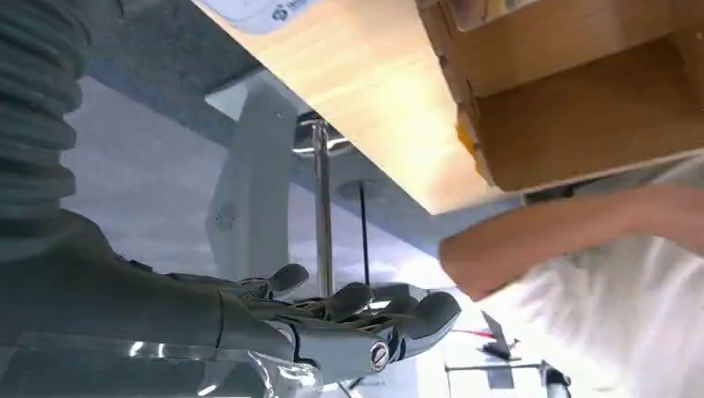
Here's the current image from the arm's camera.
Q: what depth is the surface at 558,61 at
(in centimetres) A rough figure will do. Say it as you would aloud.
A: twenty-two centimetres
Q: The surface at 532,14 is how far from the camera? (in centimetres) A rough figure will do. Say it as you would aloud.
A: twenty centimetres
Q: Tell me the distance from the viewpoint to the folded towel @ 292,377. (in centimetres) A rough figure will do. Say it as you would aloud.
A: not in this picture
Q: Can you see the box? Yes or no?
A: yes
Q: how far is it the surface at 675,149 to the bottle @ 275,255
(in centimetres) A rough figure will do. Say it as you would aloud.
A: not visible
